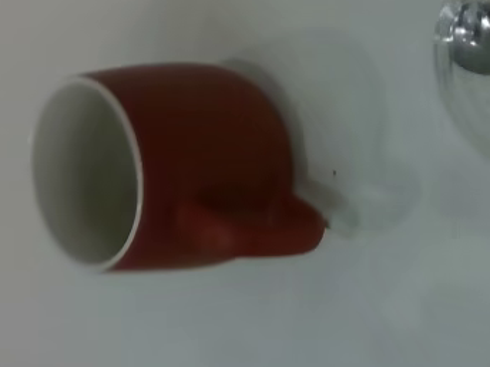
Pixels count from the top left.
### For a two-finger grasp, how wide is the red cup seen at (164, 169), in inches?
4.4 in

